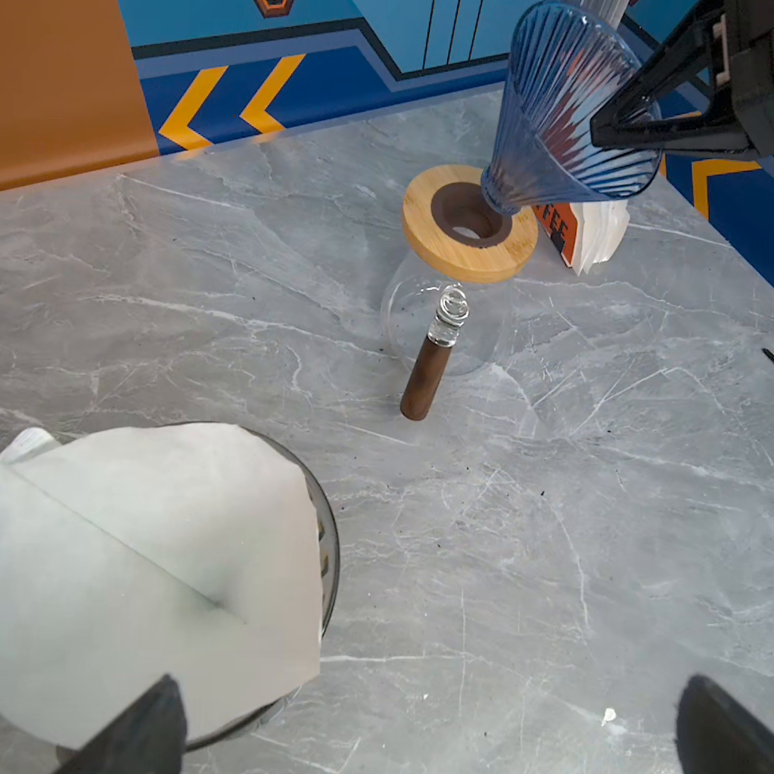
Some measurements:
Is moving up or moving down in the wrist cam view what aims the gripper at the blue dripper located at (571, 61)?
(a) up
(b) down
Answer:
(a) up
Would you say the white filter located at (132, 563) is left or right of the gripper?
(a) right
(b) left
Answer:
(b) left
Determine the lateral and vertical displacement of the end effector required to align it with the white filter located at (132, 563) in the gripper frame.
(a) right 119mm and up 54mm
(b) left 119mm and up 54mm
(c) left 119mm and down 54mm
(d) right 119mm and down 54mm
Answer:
(c) left 119mm and down 54mm
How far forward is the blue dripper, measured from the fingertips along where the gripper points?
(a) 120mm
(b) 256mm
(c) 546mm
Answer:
(b) 256mm
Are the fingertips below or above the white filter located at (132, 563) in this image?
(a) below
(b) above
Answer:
(a) below
